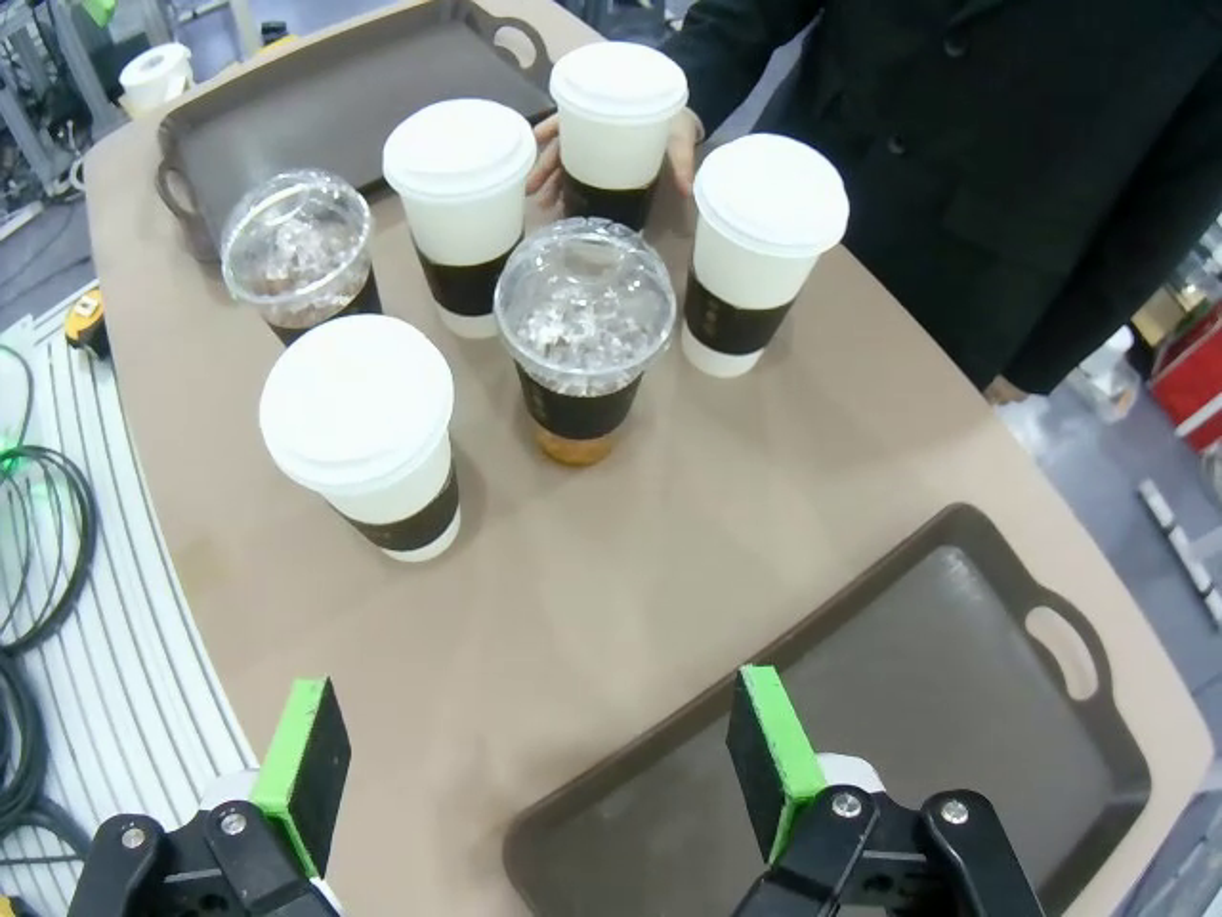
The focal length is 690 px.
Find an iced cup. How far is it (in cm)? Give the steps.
Pixel: (583, 291)
Opposite edges: (517, 363), (674, 309)
Apparent size = √((674 − 517)² + (363 − 309)²) = 166 px
True size ≈ 8.1 cm
Distance from the camera = focal length × true size ÷ apparent size = 690 × 8.1 ÷ 166 = 33.7 cm
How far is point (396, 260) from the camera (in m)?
0.525
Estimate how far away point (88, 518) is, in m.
0.553
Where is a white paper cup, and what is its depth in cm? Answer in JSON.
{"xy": [358, 400], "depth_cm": 28.5}
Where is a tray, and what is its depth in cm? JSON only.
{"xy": [919, 673], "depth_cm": 41.7}
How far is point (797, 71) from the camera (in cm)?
58.5
